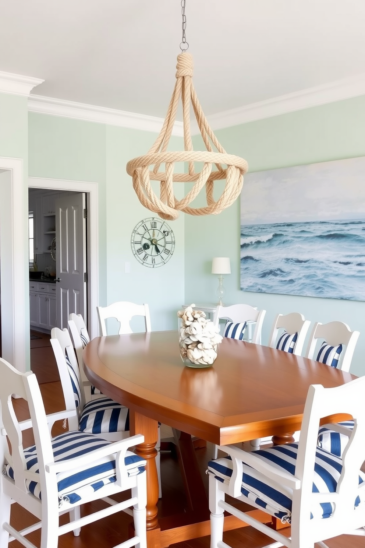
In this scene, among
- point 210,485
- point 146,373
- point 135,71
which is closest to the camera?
point 210,485

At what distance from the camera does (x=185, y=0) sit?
2936 mm

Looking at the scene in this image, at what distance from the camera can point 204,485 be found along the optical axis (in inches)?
109

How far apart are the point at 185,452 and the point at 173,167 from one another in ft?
5.50

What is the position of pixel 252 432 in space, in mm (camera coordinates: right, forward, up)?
(236, 1627, -529)

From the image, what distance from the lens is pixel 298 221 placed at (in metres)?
4.75

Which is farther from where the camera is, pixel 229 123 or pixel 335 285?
pixel 229 123

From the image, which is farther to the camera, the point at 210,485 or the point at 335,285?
the point at 335,285

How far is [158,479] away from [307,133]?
3.51 m

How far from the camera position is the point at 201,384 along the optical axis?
6.95 ft

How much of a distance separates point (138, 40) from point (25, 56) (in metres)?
0.99

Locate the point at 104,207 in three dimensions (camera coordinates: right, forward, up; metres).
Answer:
(-0.88, 5.50, 0.75)

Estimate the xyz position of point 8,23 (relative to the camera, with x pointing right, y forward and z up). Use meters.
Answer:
(-1.19, 3.31, 1.71)

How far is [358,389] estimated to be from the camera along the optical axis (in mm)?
1580

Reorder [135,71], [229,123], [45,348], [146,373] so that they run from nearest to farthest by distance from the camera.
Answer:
1. [146,373]
2. [135,71]
3. [229,123]
4. [45,348]

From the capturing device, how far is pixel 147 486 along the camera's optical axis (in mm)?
2104

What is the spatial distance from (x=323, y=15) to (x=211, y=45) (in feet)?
2.77

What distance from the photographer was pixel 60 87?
4.59m

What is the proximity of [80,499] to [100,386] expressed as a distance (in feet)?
1.79

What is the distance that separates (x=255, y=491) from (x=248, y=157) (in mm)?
4120

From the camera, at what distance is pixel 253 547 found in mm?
2273

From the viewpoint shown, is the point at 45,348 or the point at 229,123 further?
the point at 45,348

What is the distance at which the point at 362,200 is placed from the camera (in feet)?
13.9
